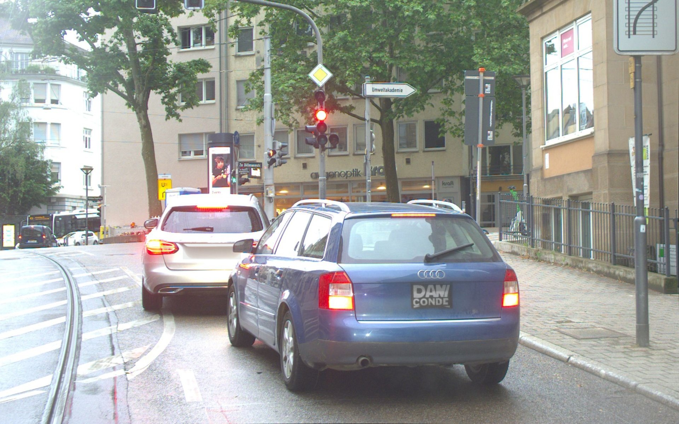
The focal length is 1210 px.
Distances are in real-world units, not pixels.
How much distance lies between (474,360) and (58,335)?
5.68m

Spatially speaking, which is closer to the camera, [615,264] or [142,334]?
[142,334]

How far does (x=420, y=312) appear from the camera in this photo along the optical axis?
27.9 ft

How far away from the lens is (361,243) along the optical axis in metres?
8.56

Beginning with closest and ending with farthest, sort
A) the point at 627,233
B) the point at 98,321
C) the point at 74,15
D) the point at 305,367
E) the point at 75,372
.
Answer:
the point at 305,367, the point at 75,372, the point at 98,321, the point at 627,233, the point at 74,15

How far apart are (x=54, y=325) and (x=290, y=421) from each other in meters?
6.23

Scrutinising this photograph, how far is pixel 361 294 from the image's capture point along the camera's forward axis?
27.9ft

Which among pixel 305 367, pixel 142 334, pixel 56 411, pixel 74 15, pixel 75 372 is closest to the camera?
pixel 56 411

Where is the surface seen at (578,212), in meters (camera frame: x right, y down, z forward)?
(4.15, 0.08, 20.86)

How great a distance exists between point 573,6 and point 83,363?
584 inches

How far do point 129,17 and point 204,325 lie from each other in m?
44.8

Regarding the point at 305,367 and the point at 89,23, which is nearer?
the point at 305,367

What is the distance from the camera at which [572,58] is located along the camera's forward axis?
23.3 meters

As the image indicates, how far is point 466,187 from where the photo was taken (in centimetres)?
6056

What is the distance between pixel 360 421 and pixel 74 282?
12204mm

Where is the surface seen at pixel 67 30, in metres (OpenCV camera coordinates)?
(-11.69, -7.61, 52.38)

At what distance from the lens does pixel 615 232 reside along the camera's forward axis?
823 inches

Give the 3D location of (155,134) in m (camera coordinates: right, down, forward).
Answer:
(-10.33, -4.12, 68.63)

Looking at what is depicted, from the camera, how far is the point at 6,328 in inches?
534

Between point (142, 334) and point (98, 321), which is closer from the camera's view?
point (142, 334)

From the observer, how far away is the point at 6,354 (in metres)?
11.4

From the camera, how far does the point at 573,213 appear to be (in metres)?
23.4

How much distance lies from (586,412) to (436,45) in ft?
138
